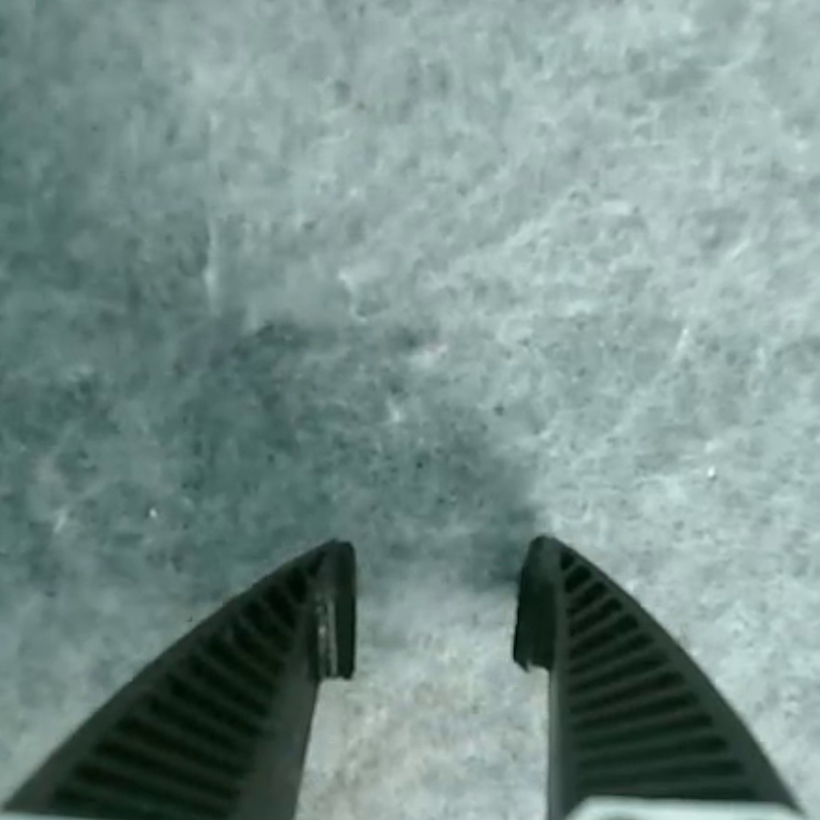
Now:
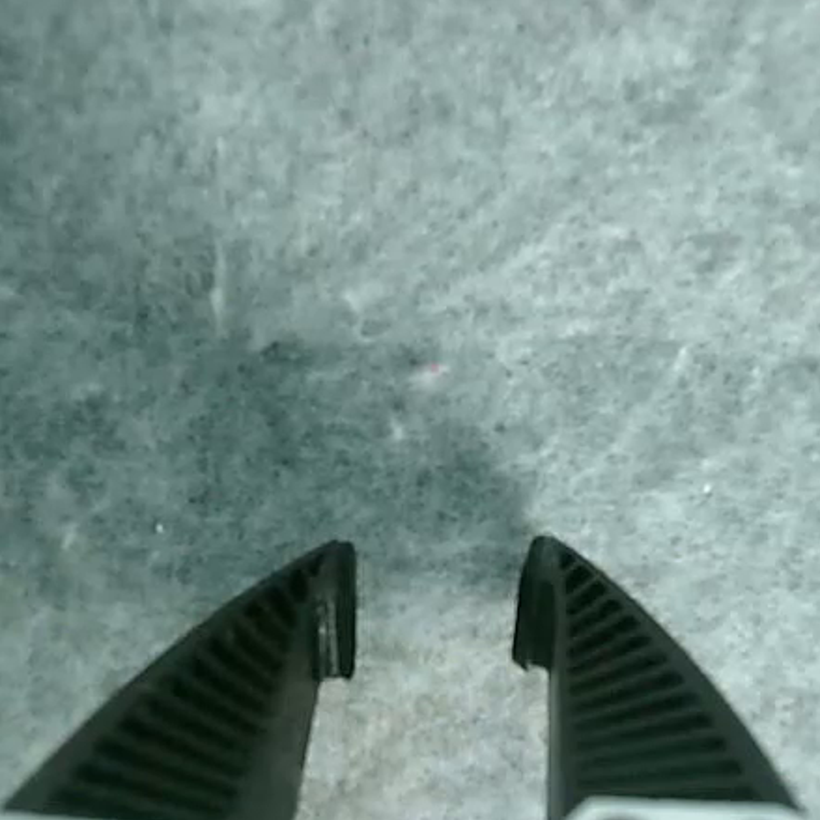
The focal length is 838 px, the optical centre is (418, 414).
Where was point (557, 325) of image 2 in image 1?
[558, 305]
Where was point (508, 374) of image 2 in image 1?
[508, 355]
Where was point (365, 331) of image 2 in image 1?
[361, 311]
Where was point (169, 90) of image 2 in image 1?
[159, 61]
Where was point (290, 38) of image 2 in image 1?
[283, 7]
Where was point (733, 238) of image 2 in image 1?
[738, 214]
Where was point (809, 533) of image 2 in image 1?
[815, 517]
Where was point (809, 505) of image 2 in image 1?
[814, 488]
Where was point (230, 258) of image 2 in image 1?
[223, 235]
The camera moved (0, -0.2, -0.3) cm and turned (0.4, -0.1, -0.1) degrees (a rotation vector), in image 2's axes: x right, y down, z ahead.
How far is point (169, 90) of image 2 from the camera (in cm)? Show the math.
Match in image 1: (159, 61)
Lens distortion: small
Corrected for the turn = (159, 61) rotated by (-0.4, 0.1, 0.1) degrees = (162, 68)
Disparity in y = 68 - 90 = -22 px
Pixels from centre = 68 - 414 = -346 px
Depth = (focal length * move down - pixels from centre * move ahead) / disparity = (838 * (-0.2) - (-346) * (-0.3)) / (-22) = (-167.6 - 103.8) / (-22) = -271.4 / (-22) = 12.3 cm
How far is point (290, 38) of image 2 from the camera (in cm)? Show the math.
Match in image 1: (283, 7)
Lens distortion: small
Corrected for the turn = (283, 7) rotated by (-0.4, 0.1, 0.1) degrees = (286, 14)
Disparity in y = 14 - 38 = -24 px
Pixels from centre = 14 - 414 = -400 px
Depth = (focal length * move down - pixels from centre * move ahead) / disparity = (838 * (-0.2) - (-400) * (-0.3)) / (-24) = (-167.6 - 120) / (-24) = -287.6 / (-24) = 12.0 cm
